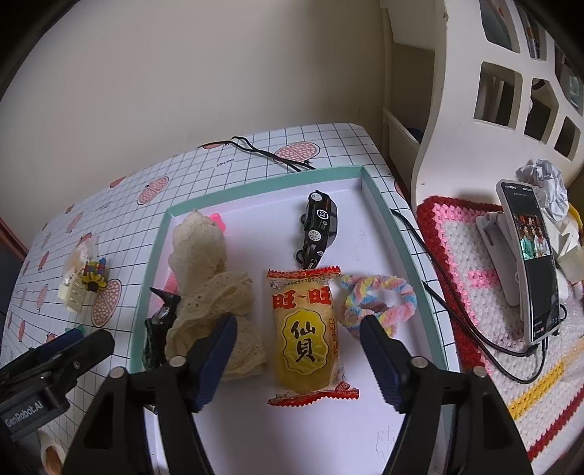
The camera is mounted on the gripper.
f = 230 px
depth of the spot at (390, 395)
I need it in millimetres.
approximately 68 millimetres
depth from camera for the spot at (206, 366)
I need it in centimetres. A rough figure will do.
approximately 7 centimetres
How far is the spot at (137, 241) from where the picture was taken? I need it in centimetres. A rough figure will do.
approximately 26 centimetres
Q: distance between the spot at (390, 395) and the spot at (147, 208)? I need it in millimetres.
approximately 383 millimetres
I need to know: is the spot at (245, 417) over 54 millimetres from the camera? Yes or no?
yes
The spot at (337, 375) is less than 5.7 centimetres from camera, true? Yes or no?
no
